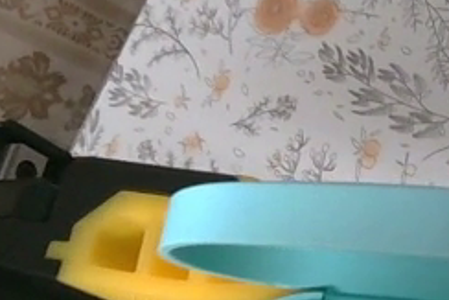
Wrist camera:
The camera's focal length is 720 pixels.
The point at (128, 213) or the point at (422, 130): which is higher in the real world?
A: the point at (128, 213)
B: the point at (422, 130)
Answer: A
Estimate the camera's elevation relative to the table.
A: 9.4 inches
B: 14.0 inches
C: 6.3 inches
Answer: B
